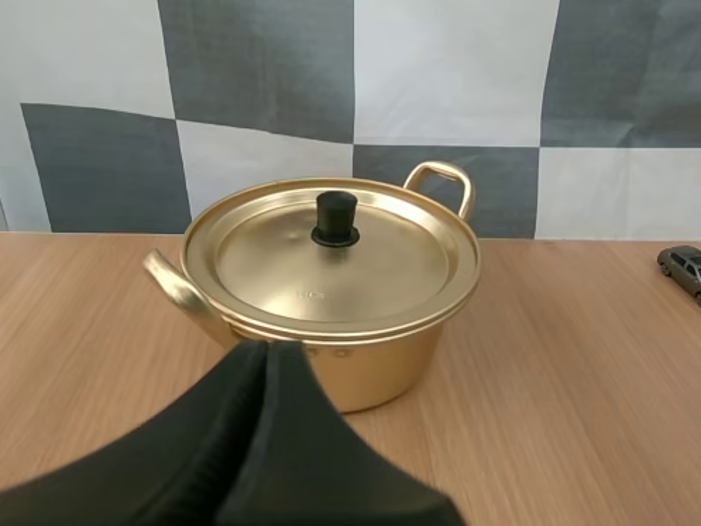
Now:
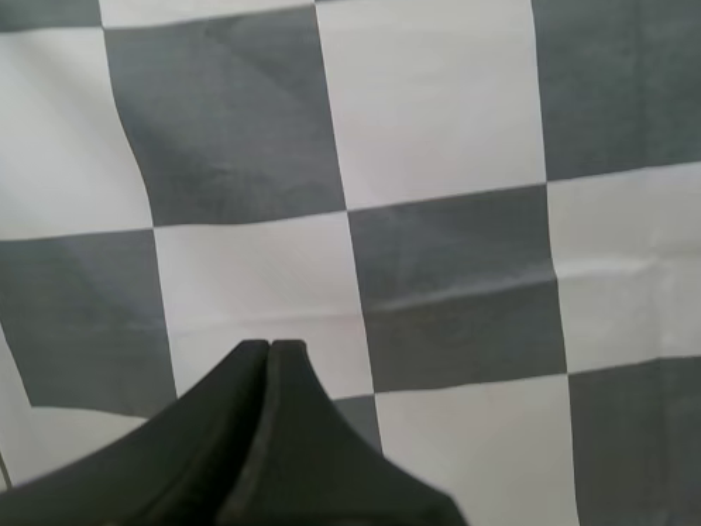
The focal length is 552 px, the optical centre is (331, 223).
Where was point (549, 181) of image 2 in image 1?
out of view
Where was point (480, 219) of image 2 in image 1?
out of view
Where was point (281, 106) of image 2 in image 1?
out of view
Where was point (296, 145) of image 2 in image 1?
out of view
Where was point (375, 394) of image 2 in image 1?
out of view
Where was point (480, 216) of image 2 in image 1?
out of view
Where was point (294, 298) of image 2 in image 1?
out of view
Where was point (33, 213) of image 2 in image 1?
out of view
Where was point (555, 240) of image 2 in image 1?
out of view
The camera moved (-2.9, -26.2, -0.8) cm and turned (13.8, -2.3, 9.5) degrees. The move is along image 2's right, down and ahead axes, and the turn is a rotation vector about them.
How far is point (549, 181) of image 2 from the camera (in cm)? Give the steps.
In image 1: out of view, so can't triangulate
Depth by eye ≈ 42.9 cm
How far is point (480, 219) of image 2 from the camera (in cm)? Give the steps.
In image 1: out of view, so can't triangulate
Depth by eye ≈ 43.8 cm
